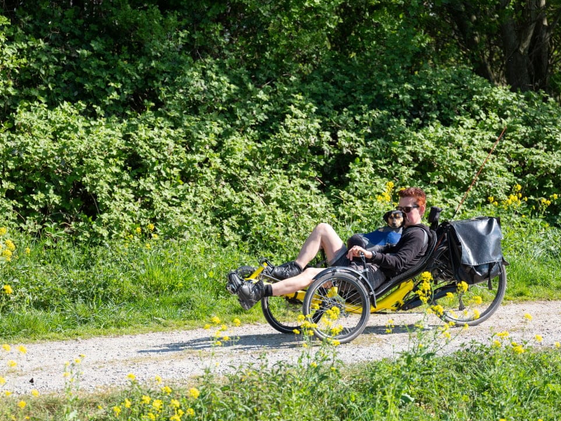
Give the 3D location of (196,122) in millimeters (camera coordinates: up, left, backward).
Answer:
(1320, 1263, -21883)

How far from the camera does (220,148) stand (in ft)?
71.2

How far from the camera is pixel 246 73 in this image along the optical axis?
24.4m

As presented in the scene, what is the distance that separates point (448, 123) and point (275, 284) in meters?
13.4

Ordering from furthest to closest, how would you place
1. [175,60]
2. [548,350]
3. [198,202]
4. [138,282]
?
[175,60], [198,202], [138,282], [548,350]

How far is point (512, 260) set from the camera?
1848 cm

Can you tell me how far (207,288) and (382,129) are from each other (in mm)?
8690

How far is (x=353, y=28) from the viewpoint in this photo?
27700 millimetres

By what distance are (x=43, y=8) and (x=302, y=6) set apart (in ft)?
15.4

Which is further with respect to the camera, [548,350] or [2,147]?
[2,147]

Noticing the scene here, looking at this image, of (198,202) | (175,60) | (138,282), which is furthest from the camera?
(175,60)

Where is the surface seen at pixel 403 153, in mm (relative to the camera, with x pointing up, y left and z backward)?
(894, -1914, -22802)

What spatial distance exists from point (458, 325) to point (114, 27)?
1162cm

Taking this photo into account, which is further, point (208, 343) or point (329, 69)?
point (329, 69)

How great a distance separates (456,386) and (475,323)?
152 inches

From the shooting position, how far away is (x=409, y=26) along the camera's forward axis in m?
27.0

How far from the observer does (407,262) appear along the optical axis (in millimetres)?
13381

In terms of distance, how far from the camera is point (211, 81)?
23.1m

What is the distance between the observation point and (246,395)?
9166mm

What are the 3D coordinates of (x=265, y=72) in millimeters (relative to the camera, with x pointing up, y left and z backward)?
(2357, 259, -25040)

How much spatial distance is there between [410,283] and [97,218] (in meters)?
5.74

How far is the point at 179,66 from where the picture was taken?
23.1 meters

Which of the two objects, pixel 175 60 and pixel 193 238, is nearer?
pixel 193 238
